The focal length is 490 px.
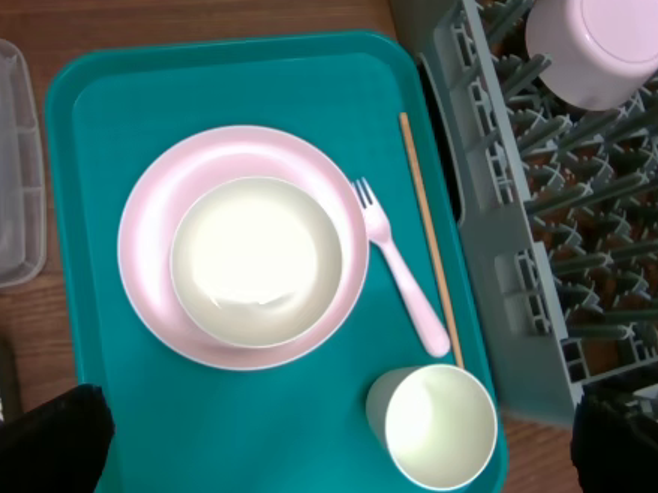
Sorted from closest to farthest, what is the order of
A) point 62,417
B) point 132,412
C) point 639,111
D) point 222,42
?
point 62,417, point 132,412, point 222,42, point 639,111

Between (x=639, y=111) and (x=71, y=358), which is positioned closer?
(x=71, y=358)

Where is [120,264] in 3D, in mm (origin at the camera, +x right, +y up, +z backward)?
(-148, -13, -351)

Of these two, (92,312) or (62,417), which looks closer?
(62,417)

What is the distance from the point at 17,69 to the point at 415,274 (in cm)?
35.4

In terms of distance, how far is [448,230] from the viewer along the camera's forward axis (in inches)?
16.09

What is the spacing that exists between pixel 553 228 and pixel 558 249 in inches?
0.73

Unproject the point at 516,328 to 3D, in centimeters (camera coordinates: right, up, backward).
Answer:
(14.0, -6.1, -35.9)

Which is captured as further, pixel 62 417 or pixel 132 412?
pixel 132 412

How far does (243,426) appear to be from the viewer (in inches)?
14.50

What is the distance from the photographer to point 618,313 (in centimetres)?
40.3

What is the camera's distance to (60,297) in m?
0.362

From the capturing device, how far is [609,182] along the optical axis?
0.452 metres

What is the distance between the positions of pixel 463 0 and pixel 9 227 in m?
0.368

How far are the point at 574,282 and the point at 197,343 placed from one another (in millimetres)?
321

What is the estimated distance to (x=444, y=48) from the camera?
382 mm

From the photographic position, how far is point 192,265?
376mm

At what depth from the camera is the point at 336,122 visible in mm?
419

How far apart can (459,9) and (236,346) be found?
30.0cm

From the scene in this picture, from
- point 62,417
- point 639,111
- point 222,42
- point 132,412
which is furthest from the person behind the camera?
point 639,111

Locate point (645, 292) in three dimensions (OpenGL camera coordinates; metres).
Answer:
(0.285, -0.042, -0.428)

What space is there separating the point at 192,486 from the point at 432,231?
0.271 m

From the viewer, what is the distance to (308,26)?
43.4 centimetres
